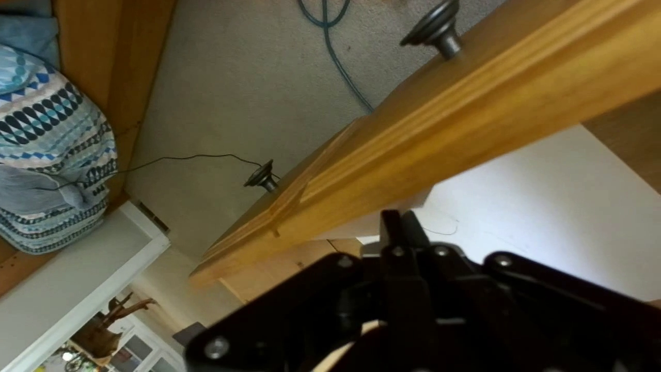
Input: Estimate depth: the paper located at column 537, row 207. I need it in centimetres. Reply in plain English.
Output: The paper located at column 537, row 207 appears at a camera distance of 23.8 centimetres.
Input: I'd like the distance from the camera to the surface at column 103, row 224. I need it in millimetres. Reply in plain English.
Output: In this image, the depth of the surface at column 103, row 224 is roughly 2576 millimetres.
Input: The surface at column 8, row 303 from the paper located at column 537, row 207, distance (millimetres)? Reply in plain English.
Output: distance from the surface at column 8, row 303 to the paper located at column 537, row 207 is roughly 2786 millimetres
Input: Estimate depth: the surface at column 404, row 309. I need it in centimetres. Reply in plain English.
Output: The range from the camera to the surface at column 404, row 309 is 9.1 centimetres.
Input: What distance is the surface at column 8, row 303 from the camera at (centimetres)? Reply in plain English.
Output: Seen from the camera, the surface at column 8, row 303 lies at a depth of 212.8 centimetres.
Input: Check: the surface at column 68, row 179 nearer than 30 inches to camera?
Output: no
